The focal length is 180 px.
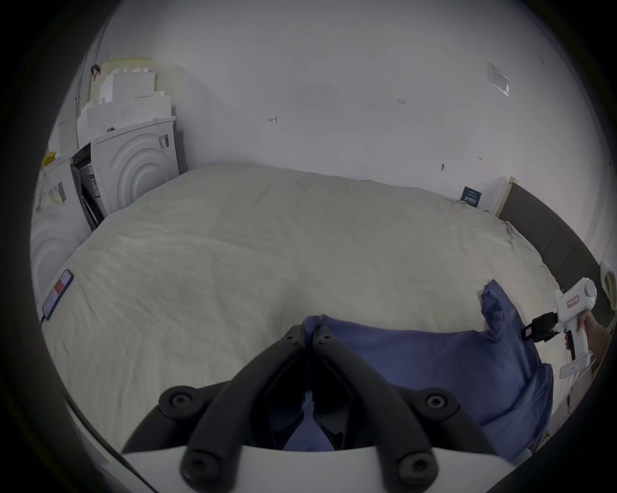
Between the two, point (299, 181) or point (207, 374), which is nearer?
point (207, 374)

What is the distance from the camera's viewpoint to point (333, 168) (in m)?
0.931

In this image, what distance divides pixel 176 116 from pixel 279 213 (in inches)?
44.24

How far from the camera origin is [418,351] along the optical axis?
18.9 centimetres

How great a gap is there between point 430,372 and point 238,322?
27.6 cm

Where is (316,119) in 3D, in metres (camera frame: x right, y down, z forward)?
(0.035, -0.652, 0.782)

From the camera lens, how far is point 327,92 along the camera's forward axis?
0.686 meters

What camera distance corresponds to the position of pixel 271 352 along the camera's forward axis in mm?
78

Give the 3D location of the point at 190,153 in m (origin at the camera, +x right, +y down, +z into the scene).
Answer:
(-0.787, -0.621, 0.933)

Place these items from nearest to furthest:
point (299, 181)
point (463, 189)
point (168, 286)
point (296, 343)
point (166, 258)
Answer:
point (296, 343) < point (168, 286) < point (166, 258) < point (299, 181) < point (463, 189)

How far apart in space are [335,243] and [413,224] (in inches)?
12.27

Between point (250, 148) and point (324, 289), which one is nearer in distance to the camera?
point (324, 289)

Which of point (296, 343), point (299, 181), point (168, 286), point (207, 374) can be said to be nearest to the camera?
point (296, 343)

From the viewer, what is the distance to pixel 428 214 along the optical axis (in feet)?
2.036

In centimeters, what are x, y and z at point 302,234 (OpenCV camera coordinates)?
(-1.5, -2.9, 41.5)

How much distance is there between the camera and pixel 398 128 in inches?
29.31

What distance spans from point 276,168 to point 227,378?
919mm

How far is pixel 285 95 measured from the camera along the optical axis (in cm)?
71.3

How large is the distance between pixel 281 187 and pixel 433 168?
87.4 centimetres

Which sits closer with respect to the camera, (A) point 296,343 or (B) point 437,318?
(A) point 296,343

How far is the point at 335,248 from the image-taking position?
1.272 ft

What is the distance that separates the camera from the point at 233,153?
92.8 cm

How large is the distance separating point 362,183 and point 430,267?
581 millimetres
